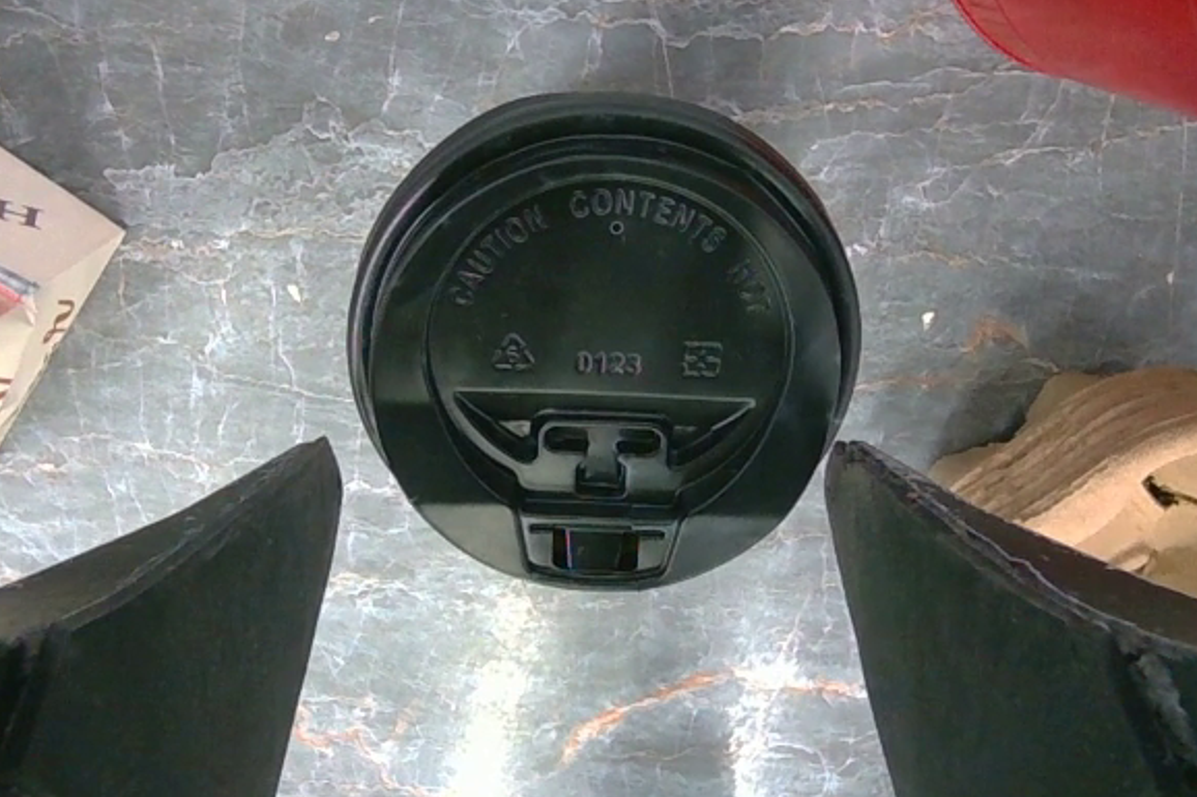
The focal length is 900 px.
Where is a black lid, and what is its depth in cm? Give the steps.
Pixel: (603, 305)
Endpoints: (350, 324), (856, 356)
Size in pixels = √((856 - 350)² + (356 - 324)²) = 507 px
Physical size ≈ 8.4 cm
Distance = focal length × physical size / size in pixels = 900 × 8.4 / 507 = 14.9 cm
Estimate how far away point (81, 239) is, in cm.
24.1
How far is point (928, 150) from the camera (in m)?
0.251
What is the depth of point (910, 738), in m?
0.112
